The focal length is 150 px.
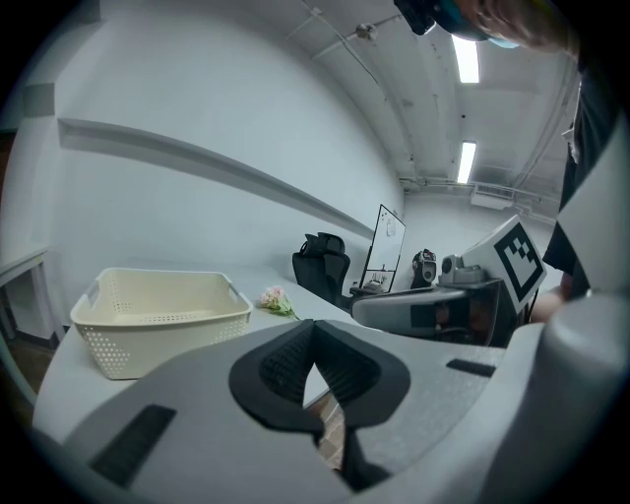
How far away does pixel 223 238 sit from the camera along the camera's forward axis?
104.8cm

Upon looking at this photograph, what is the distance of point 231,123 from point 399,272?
15.100ft

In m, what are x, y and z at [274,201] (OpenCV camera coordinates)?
(-0.383, -0.449, 1.308)

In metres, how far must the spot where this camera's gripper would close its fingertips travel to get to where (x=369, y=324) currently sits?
0.060

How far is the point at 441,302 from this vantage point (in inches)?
3.85

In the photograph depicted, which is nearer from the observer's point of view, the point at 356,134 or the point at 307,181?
the point at 307,181

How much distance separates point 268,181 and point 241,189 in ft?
0.832

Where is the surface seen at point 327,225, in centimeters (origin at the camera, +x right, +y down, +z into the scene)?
(15.1, -31.2, 191.1)

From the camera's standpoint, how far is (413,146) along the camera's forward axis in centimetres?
225.5

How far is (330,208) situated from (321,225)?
0.247 metres

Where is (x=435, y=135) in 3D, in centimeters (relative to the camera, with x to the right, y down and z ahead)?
(208.8, -200.1, 177.2)

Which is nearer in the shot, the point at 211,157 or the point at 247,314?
the point at 247,314

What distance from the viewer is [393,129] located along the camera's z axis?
6.381 feet

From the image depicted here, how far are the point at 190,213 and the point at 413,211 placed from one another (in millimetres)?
4937

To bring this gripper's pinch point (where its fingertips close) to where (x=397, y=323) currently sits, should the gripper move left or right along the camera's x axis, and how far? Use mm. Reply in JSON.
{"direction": "right", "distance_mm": 67}

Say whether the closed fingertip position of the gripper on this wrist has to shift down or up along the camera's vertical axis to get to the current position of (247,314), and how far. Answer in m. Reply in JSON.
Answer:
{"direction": "down", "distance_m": 0.084}

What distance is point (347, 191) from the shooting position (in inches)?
73.23

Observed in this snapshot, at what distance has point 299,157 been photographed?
1.243 metres

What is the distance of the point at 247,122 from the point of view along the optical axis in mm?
836

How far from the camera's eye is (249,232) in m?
1.195

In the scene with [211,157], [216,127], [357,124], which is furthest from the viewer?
[357,124]

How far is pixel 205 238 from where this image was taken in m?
0.944

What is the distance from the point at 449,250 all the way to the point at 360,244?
9.014 feet

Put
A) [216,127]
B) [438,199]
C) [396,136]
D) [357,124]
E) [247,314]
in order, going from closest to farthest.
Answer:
1. [247,314]
2. [216,127]
3. [357,124]
4. [396,136]
5. [438,199]

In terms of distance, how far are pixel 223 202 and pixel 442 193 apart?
5.089 metres

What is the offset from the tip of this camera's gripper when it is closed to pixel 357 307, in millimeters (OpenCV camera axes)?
(37, 8, 39)

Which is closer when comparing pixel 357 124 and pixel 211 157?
pixel 211 157
